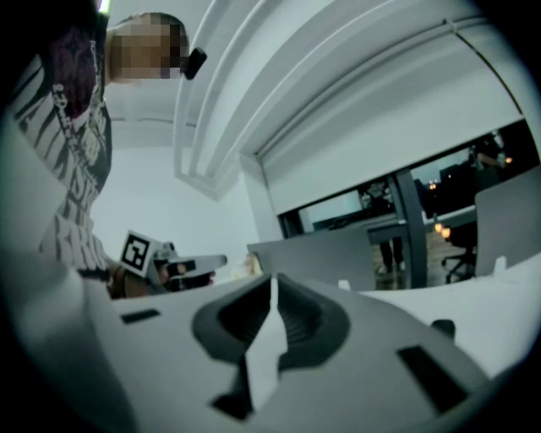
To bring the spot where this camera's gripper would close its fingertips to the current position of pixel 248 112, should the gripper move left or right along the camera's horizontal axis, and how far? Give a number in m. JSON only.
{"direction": "left", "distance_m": 0.189}

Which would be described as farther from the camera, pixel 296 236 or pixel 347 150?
pixel 296 236

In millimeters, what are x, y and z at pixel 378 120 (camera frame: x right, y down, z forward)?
(506, -453, 427)

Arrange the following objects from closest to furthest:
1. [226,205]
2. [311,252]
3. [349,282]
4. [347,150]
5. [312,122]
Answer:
[349,282]
[311,252]
[347,150]
[312,122]
[226,205]

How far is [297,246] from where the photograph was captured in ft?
1.847

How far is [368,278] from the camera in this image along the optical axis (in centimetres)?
34.6

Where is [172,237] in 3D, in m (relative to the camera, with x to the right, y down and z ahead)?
(-1.107, 0.255, 1.179)

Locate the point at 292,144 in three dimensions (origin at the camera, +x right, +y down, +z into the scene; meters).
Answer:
(0.133, -0.507, 0.853)

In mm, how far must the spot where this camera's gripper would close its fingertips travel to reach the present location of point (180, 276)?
173

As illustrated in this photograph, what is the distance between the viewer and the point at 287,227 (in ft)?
3.511

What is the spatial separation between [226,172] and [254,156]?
0.387 meters

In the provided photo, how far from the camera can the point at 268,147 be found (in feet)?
3.292

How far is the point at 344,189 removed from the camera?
0.646 m

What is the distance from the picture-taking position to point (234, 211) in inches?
48.88

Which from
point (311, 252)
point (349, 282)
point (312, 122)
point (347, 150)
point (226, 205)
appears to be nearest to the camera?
point (349, 282)

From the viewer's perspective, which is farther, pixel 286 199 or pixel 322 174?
pixel 286 199

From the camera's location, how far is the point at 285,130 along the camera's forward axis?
838 millimetres

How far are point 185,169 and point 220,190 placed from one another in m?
0.589

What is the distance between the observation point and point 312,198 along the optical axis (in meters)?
0.803

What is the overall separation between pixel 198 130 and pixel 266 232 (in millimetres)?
1035

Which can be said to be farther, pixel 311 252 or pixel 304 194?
pixel 304 194

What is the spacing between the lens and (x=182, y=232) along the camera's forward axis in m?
1.254

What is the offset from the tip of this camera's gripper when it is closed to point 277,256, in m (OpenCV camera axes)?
(0.029, 0.183, 0.578)

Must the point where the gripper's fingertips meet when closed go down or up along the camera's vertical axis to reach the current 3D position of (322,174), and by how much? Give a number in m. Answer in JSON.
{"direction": "up", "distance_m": 0.291}

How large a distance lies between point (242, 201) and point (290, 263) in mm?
688

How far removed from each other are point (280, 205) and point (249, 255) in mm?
457

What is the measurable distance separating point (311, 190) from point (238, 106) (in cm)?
81.8
